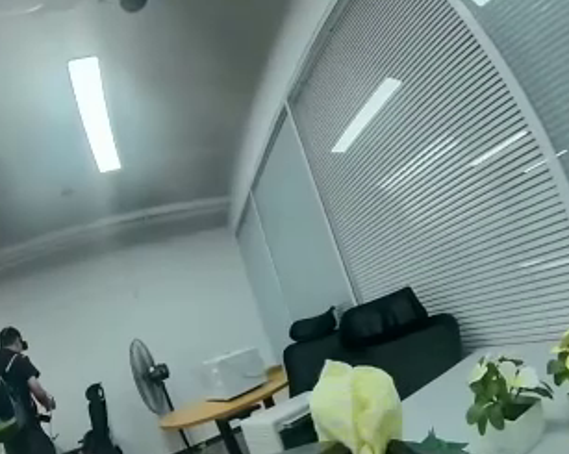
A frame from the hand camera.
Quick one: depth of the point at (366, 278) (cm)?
132.2cm
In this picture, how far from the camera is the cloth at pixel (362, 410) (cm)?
8.7cm
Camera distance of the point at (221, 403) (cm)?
154.3cm
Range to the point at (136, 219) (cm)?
336.9cm
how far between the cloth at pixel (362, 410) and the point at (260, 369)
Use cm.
180.2cm
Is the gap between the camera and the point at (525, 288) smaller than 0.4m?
No
